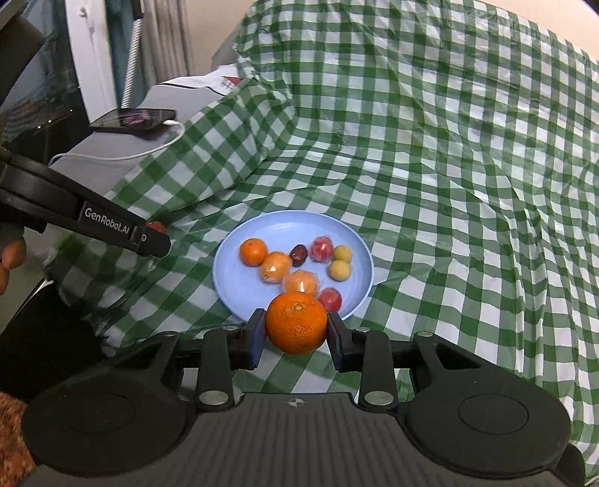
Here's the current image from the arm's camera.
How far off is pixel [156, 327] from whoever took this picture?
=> 28.2 centimeters
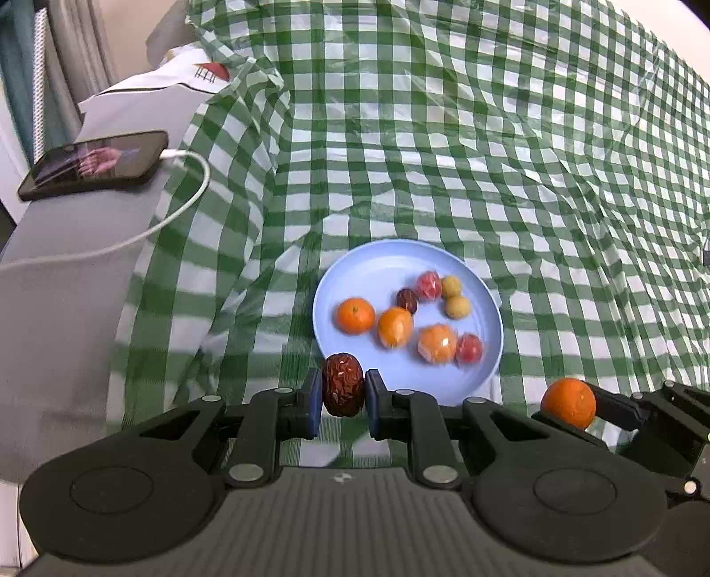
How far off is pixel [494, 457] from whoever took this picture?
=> 6.2 centimeters
